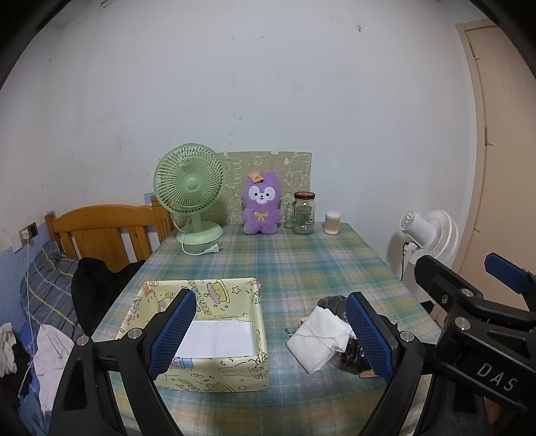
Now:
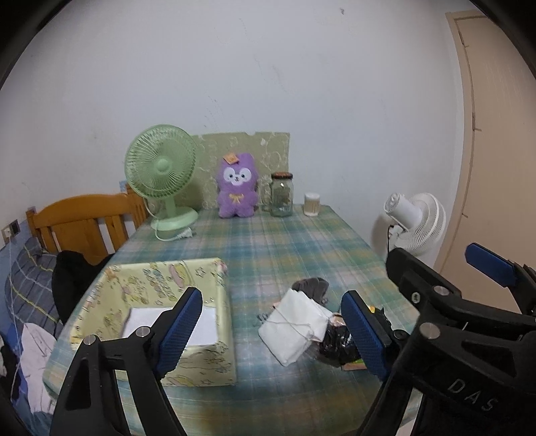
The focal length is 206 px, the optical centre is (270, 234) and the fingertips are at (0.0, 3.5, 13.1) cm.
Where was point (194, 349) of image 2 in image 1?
[239, 359]
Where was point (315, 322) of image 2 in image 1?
[339, 335]
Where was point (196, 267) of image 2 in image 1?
[232, 285]
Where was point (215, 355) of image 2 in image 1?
[257, 364]
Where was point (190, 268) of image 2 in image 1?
[227, 286]
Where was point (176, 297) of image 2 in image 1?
[209, 311]
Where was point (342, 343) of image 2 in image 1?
[361, 353]
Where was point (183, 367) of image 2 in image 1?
[225, 375]
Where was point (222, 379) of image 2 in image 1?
[257, 385]
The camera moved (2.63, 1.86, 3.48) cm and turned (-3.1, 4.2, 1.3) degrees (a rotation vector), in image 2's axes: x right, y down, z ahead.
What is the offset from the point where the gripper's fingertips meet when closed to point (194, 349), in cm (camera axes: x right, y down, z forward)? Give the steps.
In image 1: (239, 359)
Lens distortion: too large to triangulate
Depth ≈ 15.7 cm
Right of the camera ≈ -6.9 cm
Down from the camera ≈ 10.5 cm
Offset = (right, down, depth) − fingertips = (-6.9, 10.5, 15.7) − (0.0, 3.5, 13.1) = (-6.9, 7.0, 2.6) cm
If I closed now, would that point be between the fingertips? no
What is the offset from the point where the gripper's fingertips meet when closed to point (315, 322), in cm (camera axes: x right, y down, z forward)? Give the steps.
In image 1: (339, 335)
Lens distortion: too large to triangulate
Depth ≈ 22.5 cm
Right of the camera ≈ 5.4 cm
Down from the camera ≈ 10.4 cm
Offset = (right, down, depth) − fingertips = (5.4, 10.4, 22.5) − (0.0, 3.5, 13.1) = (5.4, 6.9, 9.4) cm
If I closed now, would that point be between the fingertips? no
